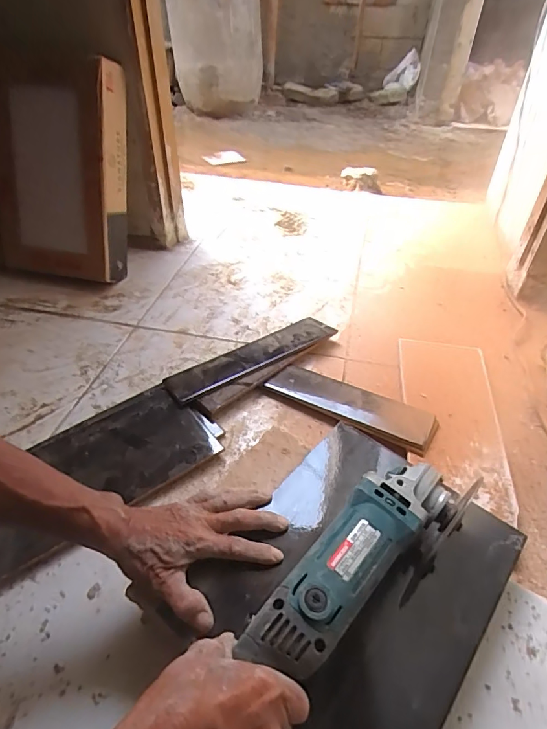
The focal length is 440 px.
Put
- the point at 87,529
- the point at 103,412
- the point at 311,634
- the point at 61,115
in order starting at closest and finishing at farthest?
the point at 311,634
the point at 87,529
the point at 103,412
the point at 61,115

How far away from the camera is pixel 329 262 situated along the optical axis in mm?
1103

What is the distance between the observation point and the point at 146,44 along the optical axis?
0.824 meters

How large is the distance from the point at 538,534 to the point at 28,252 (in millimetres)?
1029

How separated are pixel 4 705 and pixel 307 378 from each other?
0.534 m

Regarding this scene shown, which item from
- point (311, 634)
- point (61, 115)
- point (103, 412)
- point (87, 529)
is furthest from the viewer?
point (61, 115)

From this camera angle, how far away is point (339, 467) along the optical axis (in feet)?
1.676

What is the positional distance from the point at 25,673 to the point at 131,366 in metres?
0.451

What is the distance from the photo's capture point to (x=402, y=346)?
0.809 metres

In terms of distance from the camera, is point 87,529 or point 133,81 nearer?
point 87,529

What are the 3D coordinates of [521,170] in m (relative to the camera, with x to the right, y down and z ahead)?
(0.688, -0.537, 1.227)

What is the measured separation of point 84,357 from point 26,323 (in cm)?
16.1

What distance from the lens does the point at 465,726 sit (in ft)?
1.210

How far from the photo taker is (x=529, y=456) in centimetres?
63.6

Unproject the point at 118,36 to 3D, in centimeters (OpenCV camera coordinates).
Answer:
(-28.4, -59.7, 79.7)

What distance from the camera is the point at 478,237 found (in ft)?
4.070

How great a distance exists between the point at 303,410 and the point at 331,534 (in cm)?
32.1

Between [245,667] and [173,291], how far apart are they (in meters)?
0.767

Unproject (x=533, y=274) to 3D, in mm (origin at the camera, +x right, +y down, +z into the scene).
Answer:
(547, -189, 928)

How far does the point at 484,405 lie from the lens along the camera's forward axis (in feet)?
2.226

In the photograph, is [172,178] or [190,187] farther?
[190,187]

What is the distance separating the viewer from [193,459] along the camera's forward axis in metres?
0.584

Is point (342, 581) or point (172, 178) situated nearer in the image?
point (342, 581)
